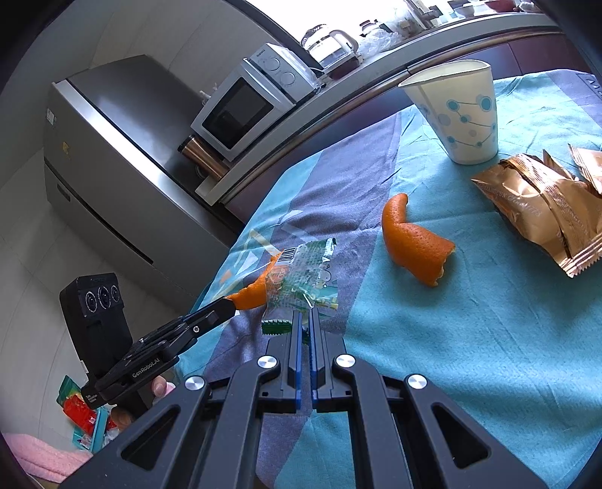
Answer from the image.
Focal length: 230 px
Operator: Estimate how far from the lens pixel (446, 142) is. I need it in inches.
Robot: 5.8 in.
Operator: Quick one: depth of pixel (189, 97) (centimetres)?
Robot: 87.0 cm.
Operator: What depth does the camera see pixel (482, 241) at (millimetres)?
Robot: 108 mm.
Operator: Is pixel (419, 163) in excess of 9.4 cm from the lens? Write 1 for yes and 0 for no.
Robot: 1
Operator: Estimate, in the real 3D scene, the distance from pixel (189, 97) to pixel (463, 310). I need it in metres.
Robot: 1.348 m.
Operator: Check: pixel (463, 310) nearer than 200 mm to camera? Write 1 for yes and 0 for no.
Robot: 1
